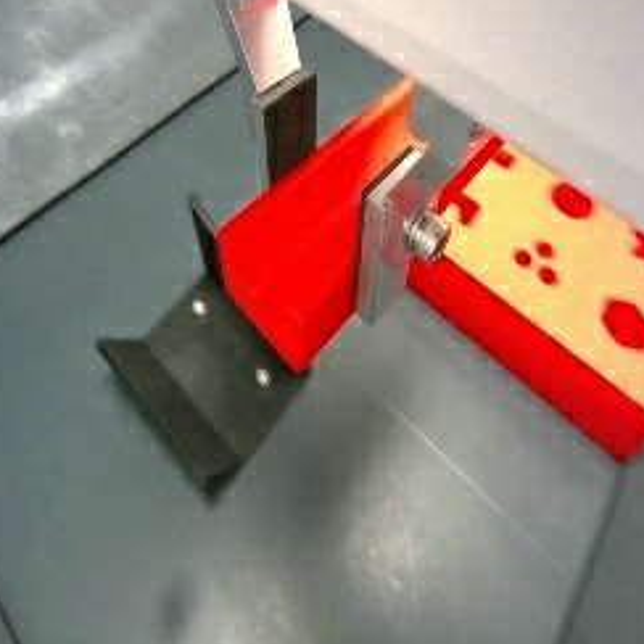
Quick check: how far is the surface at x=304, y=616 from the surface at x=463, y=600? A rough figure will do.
Approximately 10 centimetres
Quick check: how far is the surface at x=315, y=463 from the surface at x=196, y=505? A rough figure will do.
Approximately 9 centimetres
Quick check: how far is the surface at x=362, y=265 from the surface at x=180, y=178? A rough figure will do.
Approximately 35 centimetres
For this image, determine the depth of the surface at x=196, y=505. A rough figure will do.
Approximately 28 centimetres
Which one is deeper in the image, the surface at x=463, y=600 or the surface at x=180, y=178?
The surface at x=180, y=178
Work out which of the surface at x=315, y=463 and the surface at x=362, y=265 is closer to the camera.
The surface at x=362, y=265
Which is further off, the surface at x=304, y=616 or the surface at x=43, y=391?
The surface at x=43, y=391
